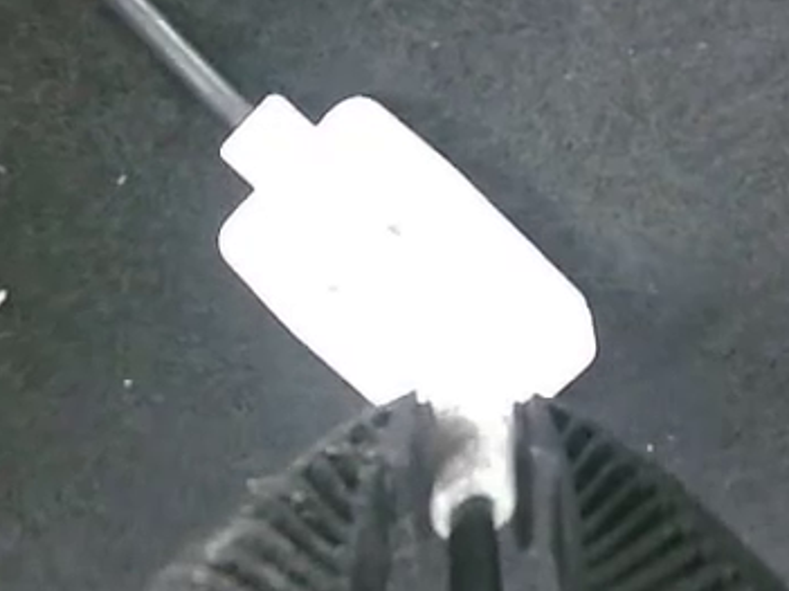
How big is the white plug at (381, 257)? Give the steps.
True size ≈ 5.4 cm
Endpoints: (245, 121), (523, 399)
Size in the image = √((523 - 245)² + (399 - 121)²) = 393 px
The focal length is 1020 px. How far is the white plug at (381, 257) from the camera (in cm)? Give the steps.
Depth = focal length · true size / size in the image = 1020 · 5.4 / 393 = 14.0 cm
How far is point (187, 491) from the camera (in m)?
0.166
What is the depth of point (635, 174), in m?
0.141
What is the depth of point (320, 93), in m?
0.138
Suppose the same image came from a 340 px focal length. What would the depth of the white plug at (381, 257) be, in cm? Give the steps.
Depth = focal length · true size / size in the image = 340 · 5.4 / 393 = 4.7 cm
